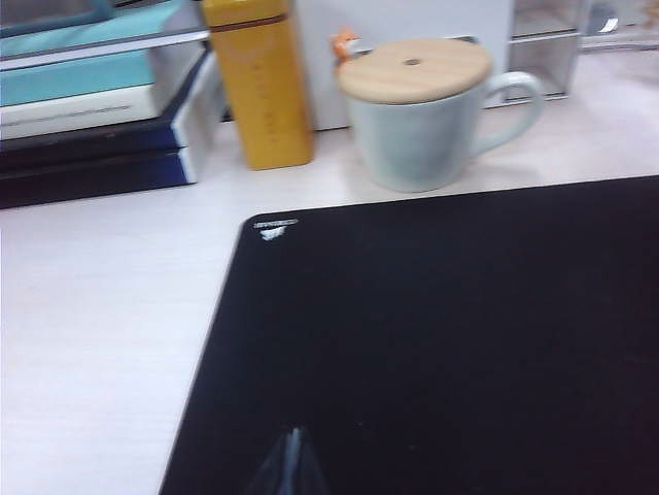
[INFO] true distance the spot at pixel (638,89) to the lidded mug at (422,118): 0.262 m
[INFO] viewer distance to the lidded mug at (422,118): 0.294 m
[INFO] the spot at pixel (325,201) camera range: 0.352 m
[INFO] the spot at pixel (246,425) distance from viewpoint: 0.213 m
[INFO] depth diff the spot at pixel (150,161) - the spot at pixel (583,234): 0.107 m
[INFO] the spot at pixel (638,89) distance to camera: 0.424 m
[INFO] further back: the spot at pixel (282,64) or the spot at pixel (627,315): the spot at pixel (282,64)
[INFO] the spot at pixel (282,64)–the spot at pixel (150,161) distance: 0.136 m
